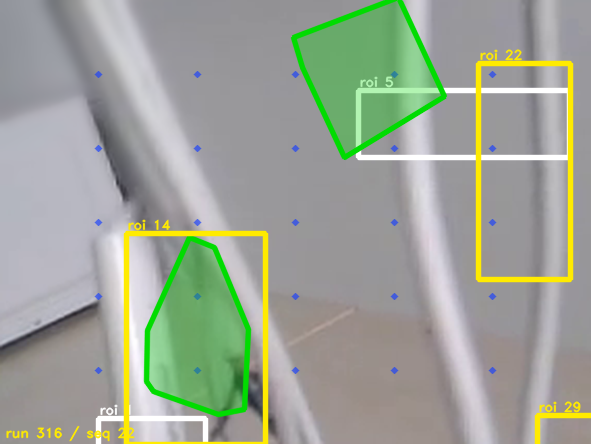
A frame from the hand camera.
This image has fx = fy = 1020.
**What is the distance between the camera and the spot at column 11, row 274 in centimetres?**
122.4 centimetres

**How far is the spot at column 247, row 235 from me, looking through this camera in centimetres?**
112.1 centimetres

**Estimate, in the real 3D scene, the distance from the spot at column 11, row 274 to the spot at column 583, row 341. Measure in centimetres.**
72.3 centimetres

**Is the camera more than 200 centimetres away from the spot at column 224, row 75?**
no

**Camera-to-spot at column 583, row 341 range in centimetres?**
76.2 centimetres

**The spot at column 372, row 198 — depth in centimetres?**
90.5 centimetres

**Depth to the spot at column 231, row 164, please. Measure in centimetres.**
108.7 centimetres

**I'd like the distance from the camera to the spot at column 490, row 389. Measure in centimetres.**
75.2 centimetres

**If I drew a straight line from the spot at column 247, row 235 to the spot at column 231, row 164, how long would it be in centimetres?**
8.4 centimetres

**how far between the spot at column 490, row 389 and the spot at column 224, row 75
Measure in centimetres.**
44.0 centimetres

